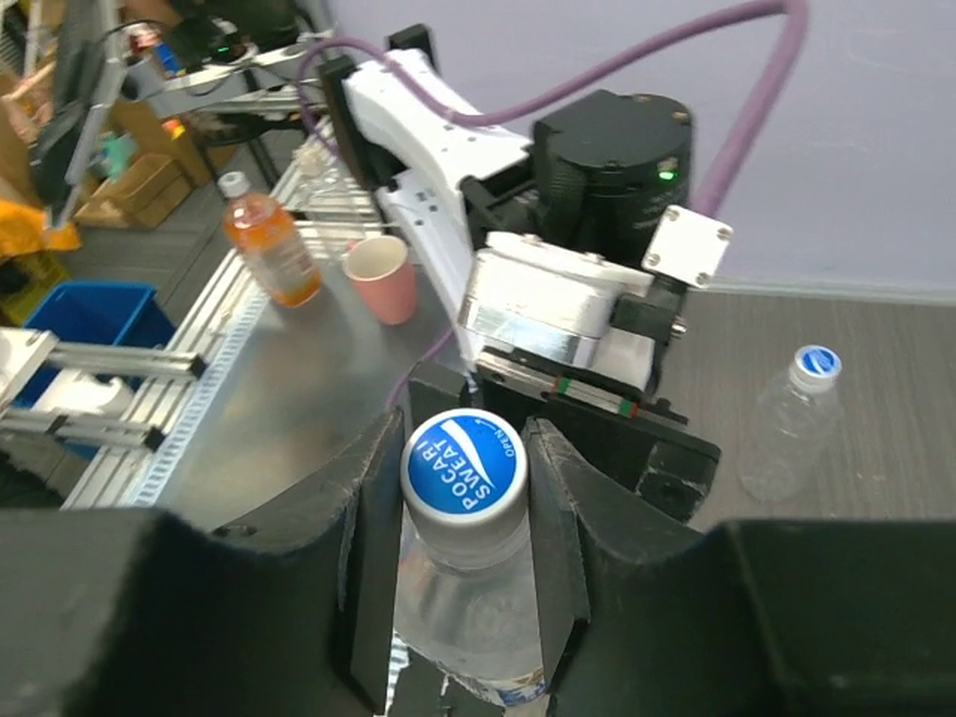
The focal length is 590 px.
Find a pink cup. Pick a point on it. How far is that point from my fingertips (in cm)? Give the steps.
Where the fingertips would meet: pixel (469, 428), depth ≈ 14.9 cm
Pink cup: pixel (380, 269), depth ≈ 78.8 cm
Forward = object depth - fingertip depth = 78.8 - 14.9 = 63.9 cm
Right of the fingertips ≈ -13.2 cm
Down from the fingertips ≈ -13.7 cm
Distance = sqrt(forward^2 + right^2 + down^2) = sqrt(63.9^2 + (-13.2)^2 + (-13.7)^2) = 66.7 cm
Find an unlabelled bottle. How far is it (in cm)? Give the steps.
Location: (260, 227)
Edges: (226, 173), (307, 301)
Size in the image = sqrt((307 - 226)^2 + (301 - 173)^2) = 151 px
Real size ≈ 20.4 cm
Distance = focal length * real size / size in the image = 590 * 20.4 / 151 = 79.7 cm
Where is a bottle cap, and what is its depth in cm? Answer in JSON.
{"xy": [233, 182], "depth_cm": 73.3}
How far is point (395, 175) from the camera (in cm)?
50.6
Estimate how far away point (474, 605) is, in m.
0.15
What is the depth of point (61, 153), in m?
0.52
